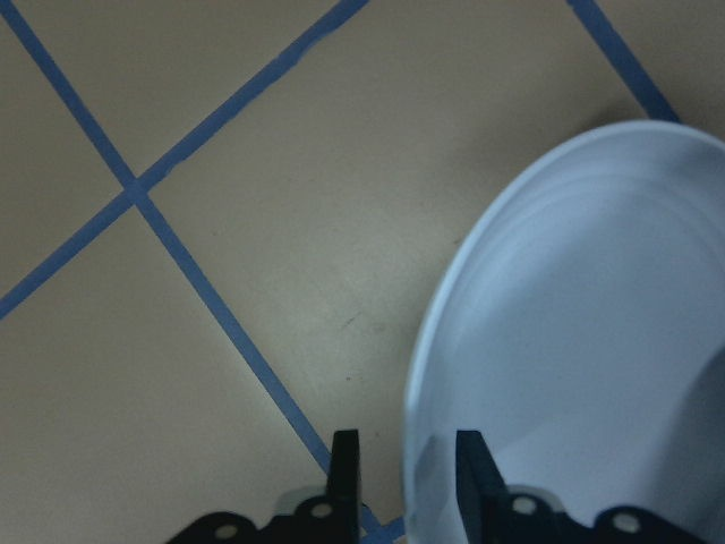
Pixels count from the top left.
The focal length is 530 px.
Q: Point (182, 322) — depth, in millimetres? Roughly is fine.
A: 296 mm
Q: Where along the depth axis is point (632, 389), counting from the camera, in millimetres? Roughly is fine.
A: 203 mm
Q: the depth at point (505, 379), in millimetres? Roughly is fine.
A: 185 mm
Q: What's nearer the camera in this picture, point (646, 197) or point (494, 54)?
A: point (646, 197)
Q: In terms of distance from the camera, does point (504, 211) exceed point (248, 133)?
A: no
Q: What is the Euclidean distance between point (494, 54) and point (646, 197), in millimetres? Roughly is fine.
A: 105 mm
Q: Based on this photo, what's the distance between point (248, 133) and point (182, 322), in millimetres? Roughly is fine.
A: 111 mm
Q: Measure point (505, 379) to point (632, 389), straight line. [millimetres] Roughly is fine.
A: 57 mm
